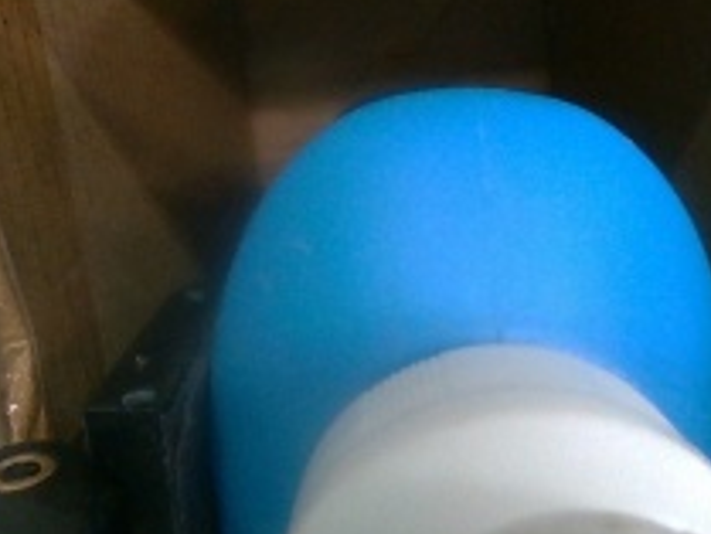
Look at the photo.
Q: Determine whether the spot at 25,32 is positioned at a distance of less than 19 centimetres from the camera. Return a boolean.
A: True
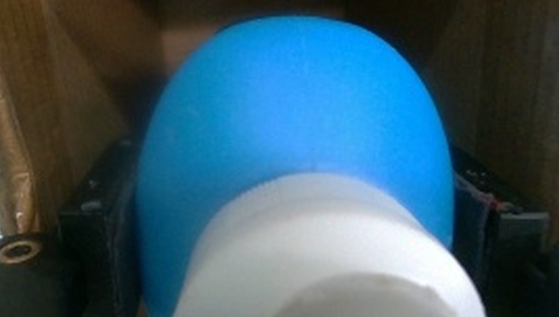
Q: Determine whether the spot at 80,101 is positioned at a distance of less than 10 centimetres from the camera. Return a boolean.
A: True
